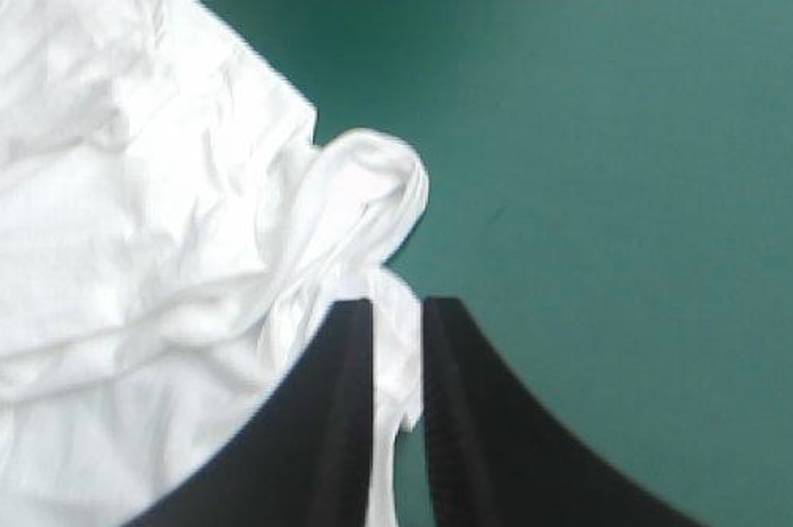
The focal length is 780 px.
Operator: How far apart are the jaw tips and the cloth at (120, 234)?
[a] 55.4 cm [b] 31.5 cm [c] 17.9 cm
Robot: [b]
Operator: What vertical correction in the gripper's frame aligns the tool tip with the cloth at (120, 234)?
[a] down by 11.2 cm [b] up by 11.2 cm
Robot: [a]
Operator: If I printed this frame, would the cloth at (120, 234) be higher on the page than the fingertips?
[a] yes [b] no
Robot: [a]
